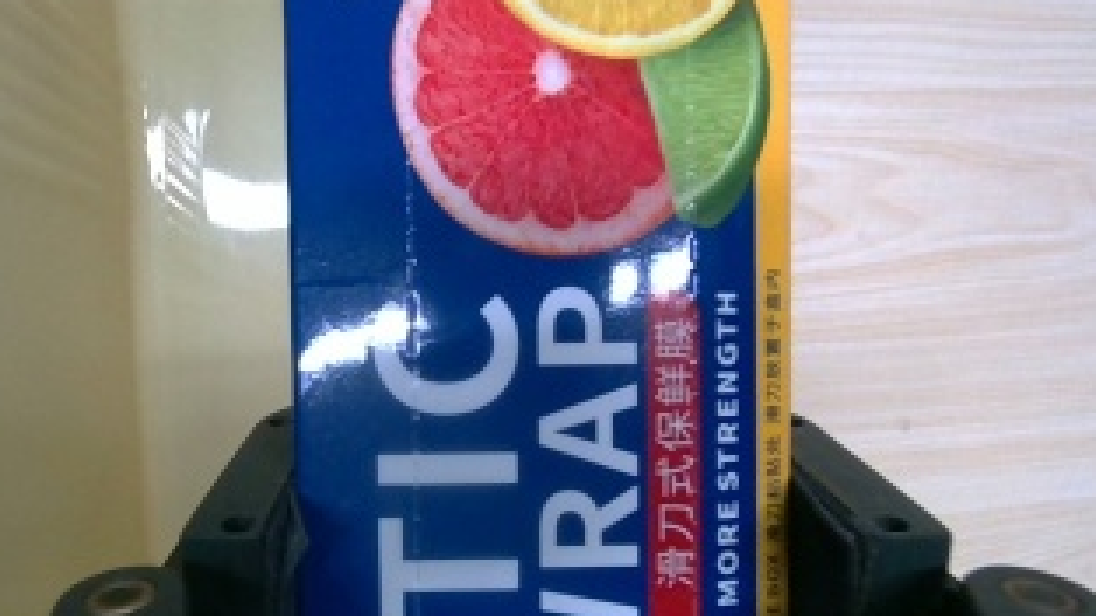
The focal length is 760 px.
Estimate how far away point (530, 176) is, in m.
0.081
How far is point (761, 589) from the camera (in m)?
0.083
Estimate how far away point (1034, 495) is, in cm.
34.8
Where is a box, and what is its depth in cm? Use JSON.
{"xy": [540, 190], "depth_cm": 8.2}
